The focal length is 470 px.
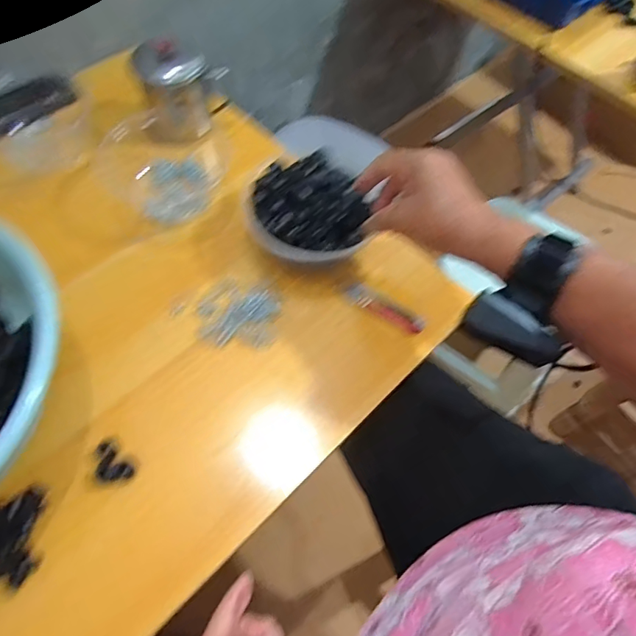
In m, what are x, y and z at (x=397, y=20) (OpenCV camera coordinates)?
(0.177, -0.662, 1.034)

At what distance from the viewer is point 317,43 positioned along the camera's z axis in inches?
35.57

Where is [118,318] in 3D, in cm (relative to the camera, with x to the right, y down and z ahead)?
(-19.7, 0.0, 45.9)

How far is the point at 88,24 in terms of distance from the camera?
633mm

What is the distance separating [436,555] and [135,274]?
0.384 metres

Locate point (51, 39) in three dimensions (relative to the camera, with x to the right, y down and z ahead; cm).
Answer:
(-34.7, -36.2, 60.4)

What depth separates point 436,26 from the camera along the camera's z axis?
104.9 centimetres

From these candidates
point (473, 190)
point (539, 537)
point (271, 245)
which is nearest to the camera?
point (539, 537)

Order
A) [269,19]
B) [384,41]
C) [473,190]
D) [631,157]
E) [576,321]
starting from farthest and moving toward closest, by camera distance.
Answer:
[631,157] → [384,41] → [269,19] → [473,190] → [576,321]

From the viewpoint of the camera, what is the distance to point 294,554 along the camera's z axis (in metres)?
0.838

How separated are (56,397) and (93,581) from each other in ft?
0.499

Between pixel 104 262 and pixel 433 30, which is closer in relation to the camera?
pixel 104 262

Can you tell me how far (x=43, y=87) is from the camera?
551 millimetres

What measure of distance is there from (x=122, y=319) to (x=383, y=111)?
3.028 ft

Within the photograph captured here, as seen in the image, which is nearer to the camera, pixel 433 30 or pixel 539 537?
pixel 539 537

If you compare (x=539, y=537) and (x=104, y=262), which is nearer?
(x=539, y=537)

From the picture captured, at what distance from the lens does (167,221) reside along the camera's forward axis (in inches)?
20.40

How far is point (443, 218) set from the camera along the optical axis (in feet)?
1.235

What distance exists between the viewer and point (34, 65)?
1.945 ft

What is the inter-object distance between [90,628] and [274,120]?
2.736 ft

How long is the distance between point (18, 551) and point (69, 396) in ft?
0.398

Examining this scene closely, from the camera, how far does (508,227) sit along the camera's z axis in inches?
13.98
